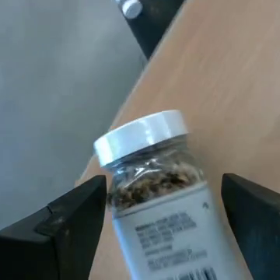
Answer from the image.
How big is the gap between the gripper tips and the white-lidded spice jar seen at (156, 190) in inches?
1.1

